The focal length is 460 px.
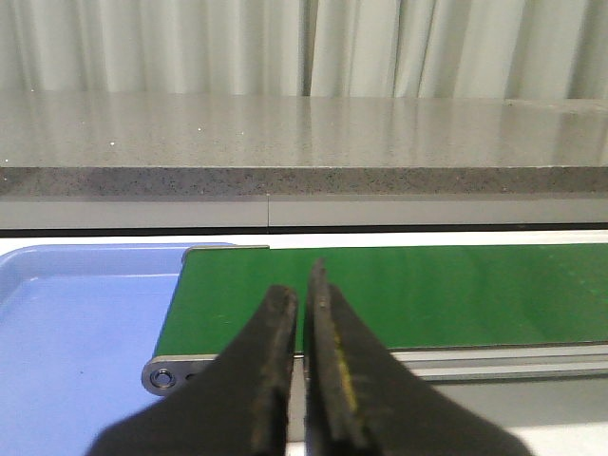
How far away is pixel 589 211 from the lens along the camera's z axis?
66.1 cm

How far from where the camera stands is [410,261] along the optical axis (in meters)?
0.424

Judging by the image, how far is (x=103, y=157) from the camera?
2.024 ft

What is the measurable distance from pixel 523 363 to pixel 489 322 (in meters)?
0.033

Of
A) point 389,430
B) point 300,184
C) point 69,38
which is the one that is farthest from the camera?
point 69,38

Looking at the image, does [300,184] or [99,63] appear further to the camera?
[99,63]

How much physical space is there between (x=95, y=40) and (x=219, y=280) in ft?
3.070

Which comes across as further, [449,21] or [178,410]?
[449,21]

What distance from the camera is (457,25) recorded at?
1142mm

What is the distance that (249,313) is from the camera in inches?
13.74

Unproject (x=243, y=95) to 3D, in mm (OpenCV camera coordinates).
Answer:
(-151, -276, 1155)

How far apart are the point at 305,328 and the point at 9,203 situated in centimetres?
59.6

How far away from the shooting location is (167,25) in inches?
42.79

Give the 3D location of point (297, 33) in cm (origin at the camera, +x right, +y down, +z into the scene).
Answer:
(-1.7, -41.1, 111.0)

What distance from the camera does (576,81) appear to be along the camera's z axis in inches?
47.87

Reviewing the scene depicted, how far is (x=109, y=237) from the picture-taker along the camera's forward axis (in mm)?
613

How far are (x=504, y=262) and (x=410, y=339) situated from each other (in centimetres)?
15.7

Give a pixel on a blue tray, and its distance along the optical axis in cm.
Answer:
(77, 332), 41.9 cm
